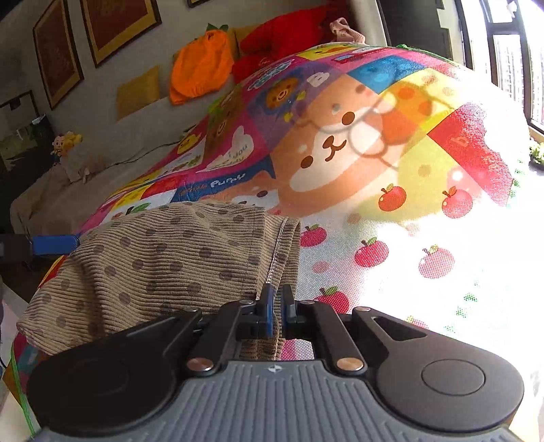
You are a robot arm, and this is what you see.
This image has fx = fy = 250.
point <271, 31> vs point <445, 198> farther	point <271, 31>
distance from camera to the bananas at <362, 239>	not in this picture
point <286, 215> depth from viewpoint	29 cm
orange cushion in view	yep
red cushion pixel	<282, 37>
